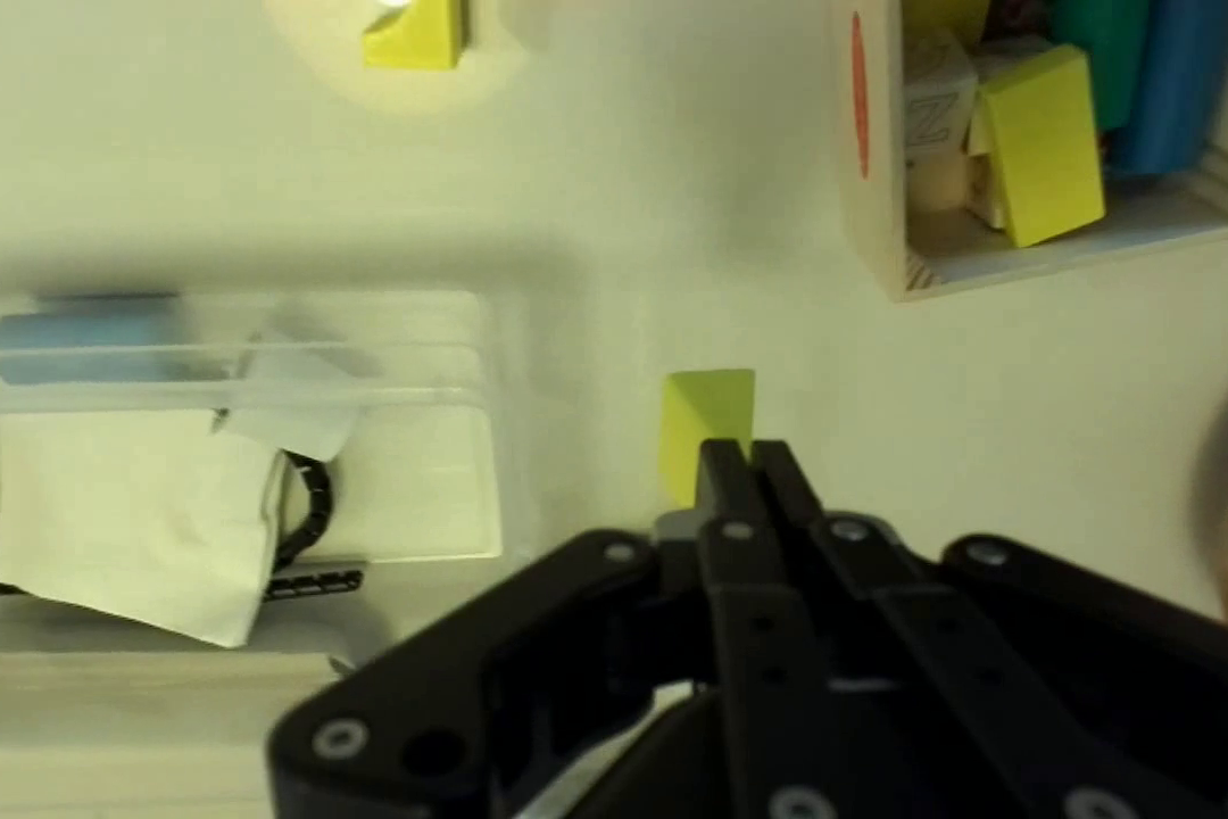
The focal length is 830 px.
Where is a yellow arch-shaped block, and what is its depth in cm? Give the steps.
Pixel: (438, 41)
Opposite edges: (363, 35), (467, 35)
Apparent span = 467 − 363 = 104 px
Real span ≈ 3.4 cm
Depth = focal length × real span / apparent span = 830 × 3.4 / 104 = 27.1 cm
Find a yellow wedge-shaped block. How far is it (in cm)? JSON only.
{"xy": [698, 414], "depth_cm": 19.5}
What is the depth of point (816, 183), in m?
0.327
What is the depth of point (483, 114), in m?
0.310
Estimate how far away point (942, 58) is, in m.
0.274
